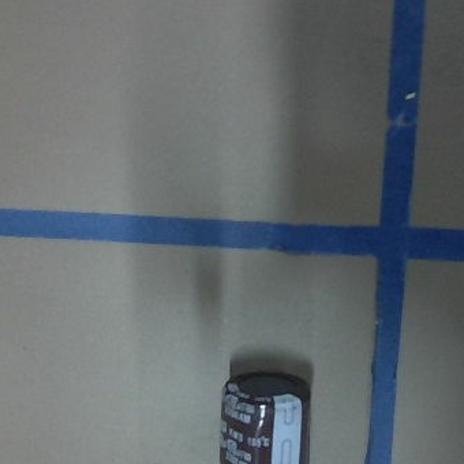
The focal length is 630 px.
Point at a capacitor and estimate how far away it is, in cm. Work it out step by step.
Position in the image: (265, 459)
Endpoints: (219, 455), (307, 457)
Apparent size = sqrt((307 - 219)**2 + (457 - 455)**2) = 88 px
Physical size ~ 2.8 cm
Depth = focal length * physical size / apparent size = 630 * 2.8 / 88 = 20.0 cm
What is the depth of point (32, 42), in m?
0.210
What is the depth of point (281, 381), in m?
0.216
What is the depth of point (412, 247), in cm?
21.3
